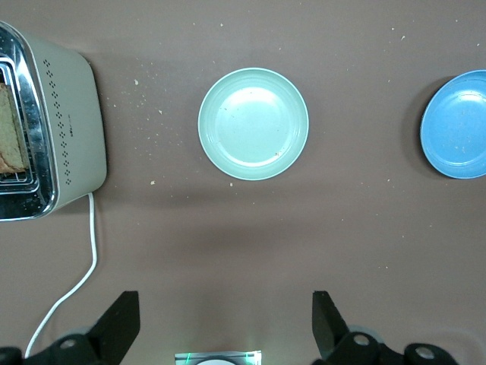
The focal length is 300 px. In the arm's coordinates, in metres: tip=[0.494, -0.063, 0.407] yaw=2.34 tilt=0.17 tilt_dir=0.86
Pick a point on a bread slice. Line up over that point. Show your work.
Bread slice: at (12, 163)
Going straight down, the gripper lands at: (236, 164)
Gap right in the picture ≈ -0.273 m
Gap up in the picture ≈ 0.042 m
Picture right, in the arm's axes = (cos(yaw), sin(yaw)) = (cos(2.34), sin(2.34)) = (-0.696, 0.718)
Picture up, in the arm's axes = (-sin(yaw), cos(yaw)) = (-0.718, -0.696)
Move = gap right × picture right + gap up × picture up = -0.273 × (-0.696, 0.718) + 0.042 × (-0.718, -0.696) = (0.160, -0.225) m
New position = tip + move = (0.494, -0.063) + (0.160, -0.225) = (0.654, -0.288) m
Length of the move = √(0.160² + (-0.225)²) = 0.276 m
Lined up before moving (within 0.02 m)? 0.276 ≥ 0.02, so no
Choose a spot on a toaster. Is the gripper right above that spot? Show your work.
Toaster: at (48, 77)
Going straight down, the gripper lands at: (236, 164)
Gap right in the picture ≈ -0.240 m
Gap up in the picture ≈ 0.145 m
Picture right, in the arm's axes = (cos(yaw), sin(yaw)) = (cos(2.34), sin(2.34)) = (-0.696, 0.718)
Picture up, in the arm's axes = (-sin(yaw), cos(yaw)) = (-0.718, -0.696)
Move = gap right × picture right + gap up × picture up = -0.240 × (-0.696, 0.718) + 0.145 × (-0.718, -0.696) = (0.063, -0.273) m
New position = tip + move = (0.494, -0.063) + (0.063, -0.273) = (0.557, -0.336) m
Length of the move = √(0.063² + (-0.273)²) = 0.280 m
Lined up (within 0.02 m)? 0.280 ≥ 0.02, so no
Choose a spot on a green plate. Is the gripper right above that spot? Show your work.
Green plate: at (254, 117)
Going straight down, the gripper lands at: (236, 164)
Gap right in the picture ≈ 0.033 m
Gap up in the picture ≈ 0.085 m
Picture right, in the arm's axes = (cos(yaw), sin(yaw)) = (cos(2.34), sin(2.34)) = (-0.696, 0.718)
Picture up, in the arm's axes = (-sin(yaw), cos(yaw)) = (-0.718, -0.696)
Move = gap right × picture right + gap up × picture up = 0.033 × (-0.696, 0.718) + 0.085 × (-0.718, -0.696) = (-0.084, -0.035) m
New position = tip + move = (0.494, -0.063) + (-0.084, -0.035) = (0.410, -0.098) m
Length of the move = √((-0.084)² + (-0.035)²) = 0.091 m
Lined up (within 0.02 m)? 0.091 ≥ 0.02, so no
